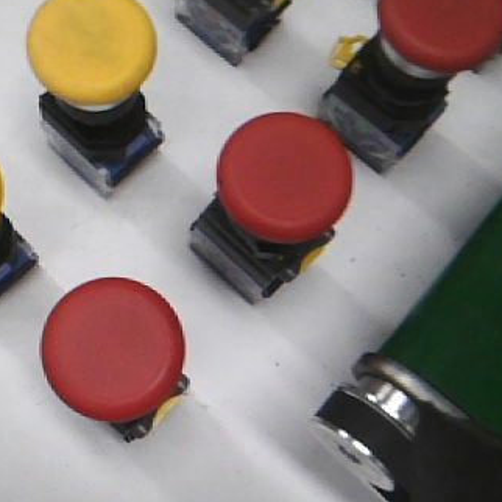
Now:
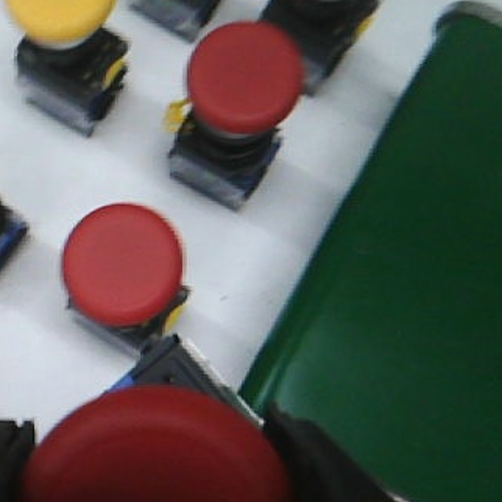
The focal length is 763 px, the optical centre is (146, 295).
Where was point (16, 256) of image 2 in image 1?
[142, 168]
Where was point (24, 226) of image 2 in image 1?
[159, 137]
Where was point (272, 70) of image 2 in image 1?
[476, 8]
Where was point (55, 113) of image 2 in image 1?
[205, 33]
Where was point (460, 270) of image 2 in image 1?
out of view
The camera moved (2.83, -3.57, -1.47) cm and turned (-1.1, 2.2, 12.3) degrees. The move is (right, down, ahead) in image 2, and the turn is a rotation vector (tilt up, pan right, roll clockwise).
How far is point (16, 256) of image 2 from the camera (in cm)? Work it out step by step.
Match in image 1: (142, 168)
Lens distortion: small
Without the rotation = (142, 168) rotated by (1.1, -2.2, -12.3) degrees = (84, 160)
Parallax in y = 160 - 256 = -96 px
Pixels from centre = 160 - 295 = -135 px
Depth = (focal length * move down - pixels from centre * move ahead) / parallax = (763 * (-3.57) - (-135) * (-1.47)) / (-96) = (-2723.91 - 198.45) / (-96) = -2922.36 / (-96) = 30.4 cm
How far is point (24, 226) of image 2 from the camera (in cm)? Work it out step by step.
Match in image 1: (159, 137)
Lens distortion: small
Without the rotation = (159, 137) rotated by (1.1, -2.2, -12.3) degrees = (94, 126)
Parallax in y = 126 - 226 = -100 px
Pixels from centre = 126 - 295 = -169 px
Depth = (focal length * move down - pixels from centre * move ahead) / parallax = (763 * (-3.57) - (-169) * (-1.47)) / (-100) = (-2723.91 - 248.43) / (-100) = -2972.34 / (-100) = 29.7 cm
